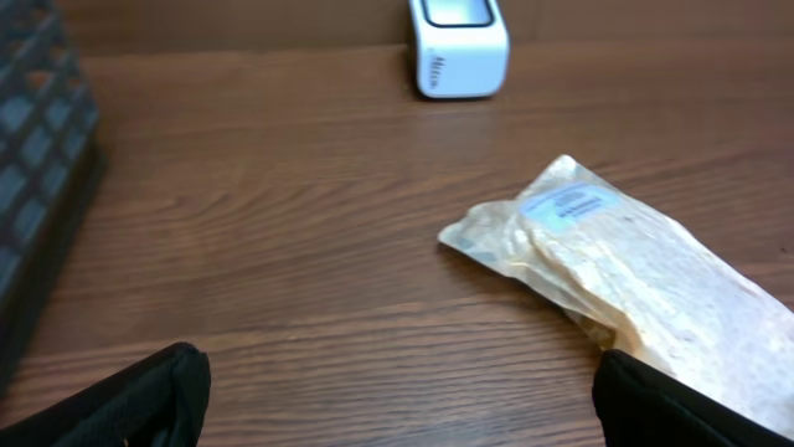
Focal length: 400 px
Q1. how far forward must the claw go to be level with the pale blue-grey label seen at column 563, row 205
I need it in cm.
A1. about 16.5 cm

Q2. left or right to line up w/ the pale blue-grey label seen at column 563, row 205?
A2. right

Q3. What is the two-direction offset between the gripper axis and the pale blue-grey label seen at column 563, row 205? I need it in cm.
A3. 10.6 cm right / 3.0 cm down

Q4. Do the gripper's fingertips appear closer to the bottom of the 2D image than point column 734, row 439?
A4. no

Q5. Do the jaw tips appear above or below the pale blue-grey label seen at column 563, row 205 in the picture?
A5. below

